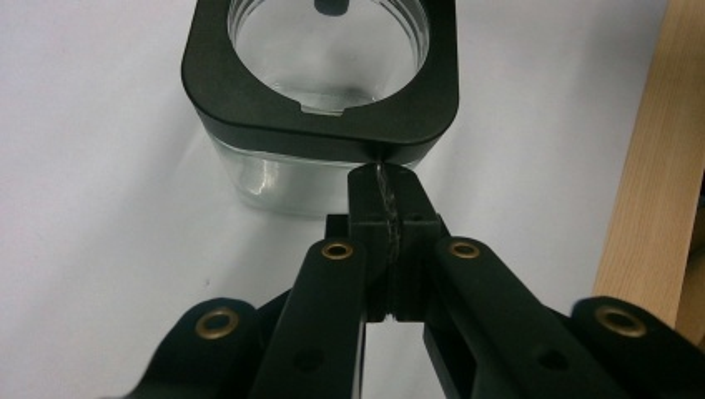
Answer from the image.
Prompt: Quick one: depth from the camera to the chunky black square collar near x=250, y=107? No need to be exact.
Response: 9 centimetres

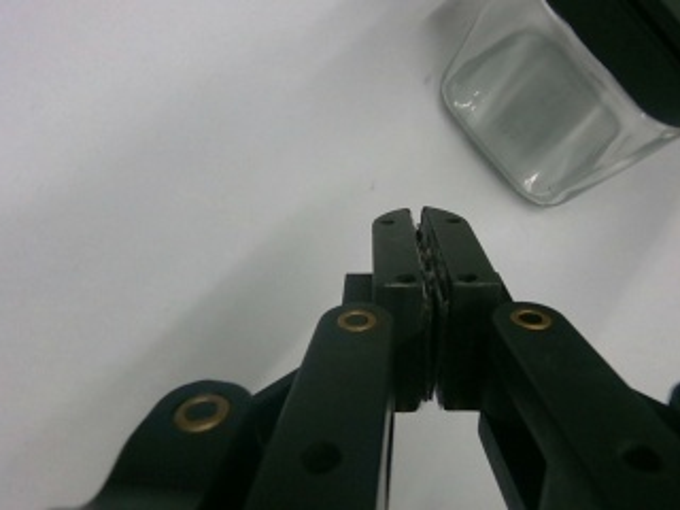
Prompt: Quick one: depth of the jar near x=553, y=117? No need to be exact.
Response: 19 centimetres

